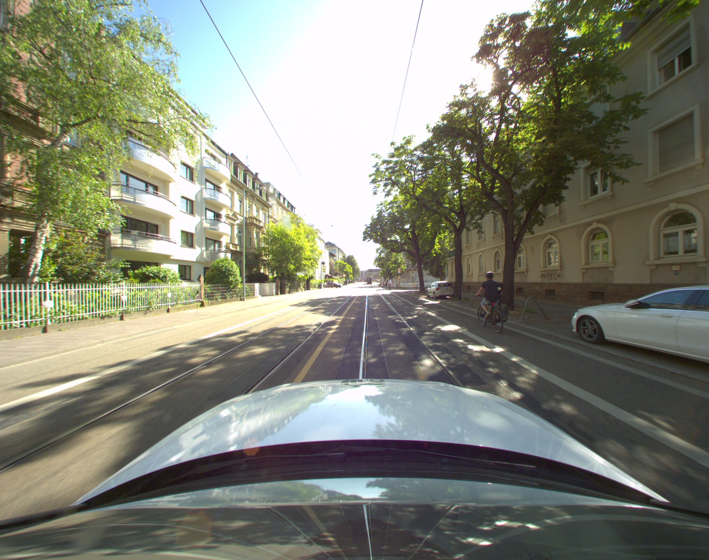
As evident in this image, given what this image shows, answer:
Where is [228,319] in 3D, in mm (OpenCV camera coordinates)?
(-5404, 1679, 10972)

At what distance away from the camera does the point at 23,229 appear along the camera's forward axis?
1064 centimetres

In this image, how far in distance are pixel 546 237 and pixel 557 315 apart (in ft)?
22.6

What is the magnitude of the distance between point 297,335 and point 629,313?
7704 millimetres

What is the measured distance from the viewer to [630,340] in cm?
553

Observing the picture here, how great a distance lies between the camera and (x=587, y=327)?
655 cm

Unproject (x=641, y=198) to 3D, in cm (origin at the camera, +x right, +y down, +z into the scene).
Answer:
(1066, -301, 1005)

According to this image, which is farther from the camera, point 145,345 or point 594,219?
point 594,219

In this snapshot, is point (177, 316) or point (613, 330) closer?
point (613, 330)

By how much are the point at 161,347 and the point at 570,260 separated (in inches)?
681

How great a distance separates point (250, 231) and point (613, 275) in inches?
1360

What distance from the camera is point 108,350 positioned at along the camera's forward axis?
20.2 ft

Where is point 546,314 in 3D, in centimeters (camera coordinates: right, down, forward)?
(770, 145, 1089)

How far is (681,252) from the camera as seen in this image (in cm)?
1017

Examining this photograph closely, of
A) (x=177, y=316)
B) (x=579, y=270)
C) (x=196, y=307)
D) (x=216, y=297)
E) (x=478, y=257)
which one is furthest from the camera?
(x=478, y=257)

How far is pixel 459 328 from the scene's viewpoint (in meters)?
8.34

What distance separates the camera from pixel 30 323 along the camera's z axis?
7727mm

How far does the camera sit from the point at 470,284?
26987 mm

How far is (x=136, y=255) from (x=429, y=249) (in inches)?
1196

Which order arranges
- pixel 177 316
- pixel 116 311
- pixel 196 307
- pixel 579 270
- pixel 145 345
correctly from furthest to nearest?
pixel 196 307
pixel 579 270
pixel 177 316
pixel 116 311
pixel 145 345

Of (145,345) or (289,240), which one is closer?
(145,345)

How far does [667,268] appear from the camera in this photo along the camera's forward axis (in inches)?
363

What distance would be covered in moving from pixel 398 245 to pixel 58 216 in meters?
25.9
